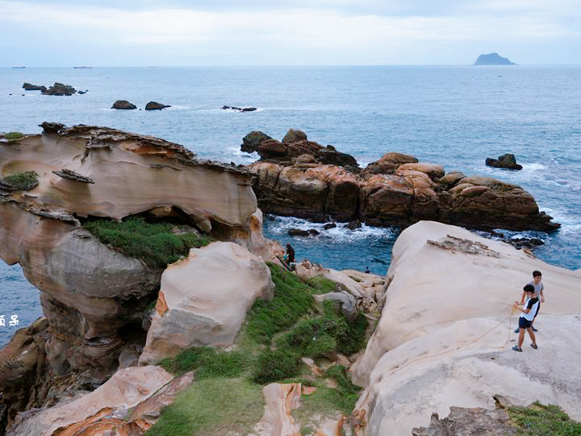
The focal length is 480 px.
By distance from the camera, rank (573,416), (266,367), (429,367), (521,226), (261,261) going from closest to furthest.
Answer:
(573,416) < (429,367) < (266,367) < (261,261) < (521,226)

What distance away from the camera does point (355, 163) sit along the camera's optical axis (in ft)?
173

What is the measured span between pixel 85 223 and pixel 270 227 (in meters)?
25.4

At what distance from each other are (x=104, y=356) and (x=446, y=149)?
197ft

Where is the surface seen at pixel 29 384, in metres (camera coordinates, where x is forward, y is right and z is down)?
(19.41, -10.65, 6.79)

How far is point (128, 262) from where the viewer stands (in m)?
15.7

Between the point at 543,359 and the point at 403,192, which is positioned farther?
the point at 403,192

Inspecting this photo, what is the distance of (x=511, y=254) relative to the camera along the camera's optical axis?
21.4m

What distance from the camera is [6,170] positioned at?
55.8ft

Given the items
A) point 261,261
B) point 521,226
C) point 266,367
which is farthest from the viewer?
point 521,226

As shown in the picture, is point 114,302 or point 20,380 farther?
point 20,380

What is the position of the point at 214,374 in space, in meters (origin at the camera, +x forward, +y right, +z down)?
(13.17, -2.09, 4.27)

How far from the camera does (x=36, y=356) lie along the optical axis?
19.8 meters

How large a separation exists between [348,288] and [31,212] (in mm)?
13323

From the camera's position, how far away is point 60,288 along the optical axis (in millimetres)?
15630

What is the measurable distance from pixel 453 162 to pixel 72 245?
53.0 metres

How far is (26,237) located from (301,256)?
22148mm

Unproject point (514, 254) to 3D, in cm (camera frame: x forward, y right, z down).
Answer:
(2172, 982, 158)

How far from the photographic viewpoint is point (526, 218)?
3949cm

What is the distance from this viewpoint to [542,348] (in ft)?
37.3

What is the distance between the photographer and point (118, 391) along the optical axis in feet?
41.4

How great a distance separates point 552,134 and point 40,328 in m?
80.6

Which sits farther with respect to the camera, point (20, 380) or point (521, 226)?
point (521, 226)
